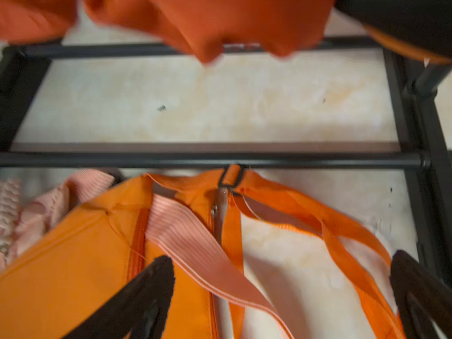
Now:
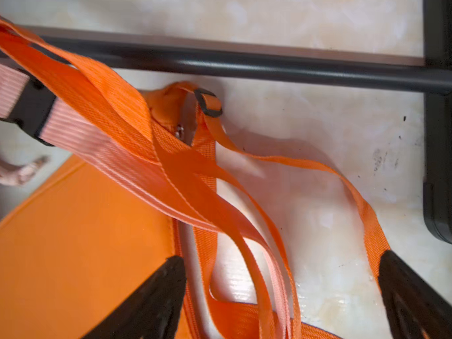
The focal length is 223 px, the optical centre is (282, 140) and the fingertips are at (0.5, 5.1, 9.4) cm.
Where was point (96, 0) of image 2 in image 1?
[165, 122]
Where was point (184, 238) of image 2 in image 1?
[219, 311]
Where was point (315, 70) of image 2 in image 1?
[317, 160]
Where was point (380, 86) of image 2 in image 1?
[367, 167]
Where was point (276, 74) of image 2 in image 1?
[288, 165]
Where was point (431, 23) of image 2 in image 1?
[399, 117]
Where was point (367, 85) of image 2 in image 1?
[357, 167]
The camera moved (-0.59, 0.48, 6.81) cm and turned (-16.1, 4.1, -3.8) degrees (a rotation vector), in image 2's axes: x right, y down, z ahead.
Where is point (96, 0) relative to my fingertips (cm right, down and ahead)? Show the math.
Same point in image 1: (165, 122)
Lens distortion: small, but non-square pixels can throw off triangulation
Depth ≈ 20.5 cm
Right of the camera ≈ -17.1 cm
Down from the camera ≈ -12.0 cm
From the fingertips = (right, down, depth) − fingertips = (-17.1, -12.0, 20.5) − (0.5, 5.1, 9.4) = (-17.6, -17.1, 11.1) cm
If I closed now, would that point be between the fingertips? no
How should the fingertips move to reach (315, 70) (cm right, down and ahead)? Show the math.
Same point in image 1: (317, 160)
Lens distortion: small, but non-square pixels can throw off triangulation
Depth ≈ 17.1 cm
Right of the camera ≈ 2.5 cm
Down from the camera ≈ -5.0 cm
From the fingertips = (right, down, depth) − fingertips = (2.5, -5.0, 17.1) − (0.5, 5.1, 9.4) = (2.0, -10.1, 7.7) cm
If I closed now, would that point be between the fingertips? no
